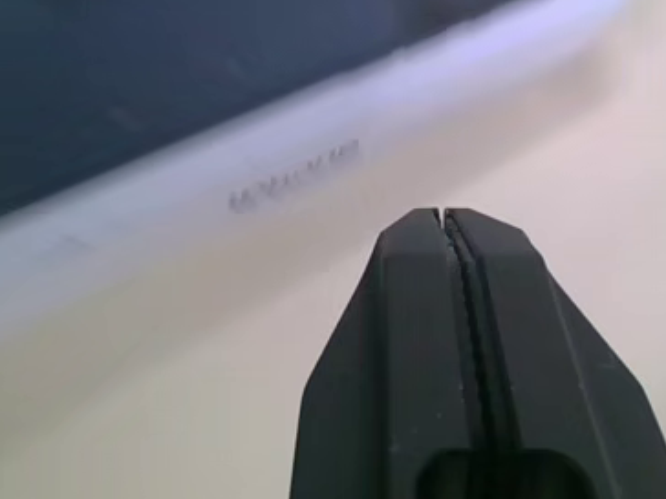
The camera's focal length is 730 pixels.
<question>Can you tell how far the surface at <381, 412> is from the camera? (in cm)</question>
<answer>about 6.2 centimeters</answer>
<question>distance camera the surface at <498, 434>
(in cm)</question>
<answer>about 6.1 centimeters</answer>
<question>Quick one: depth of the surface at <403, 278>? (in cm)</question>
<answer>about 7.3 centimeters</answer>
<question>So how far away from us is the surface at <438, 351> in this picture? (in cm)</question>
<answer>about 6.6 centimeters</answer>
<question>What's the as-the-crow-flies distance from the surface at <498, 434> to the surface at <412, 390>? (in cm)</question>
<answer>about 0.8 centimeters</answer>
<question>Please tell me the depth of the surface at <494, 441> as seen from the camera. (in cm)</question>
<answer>about 6.1 centimeters</answer>
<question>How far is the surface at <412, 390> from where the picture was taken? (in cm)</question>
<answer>about 6.3 centimeters</answer>
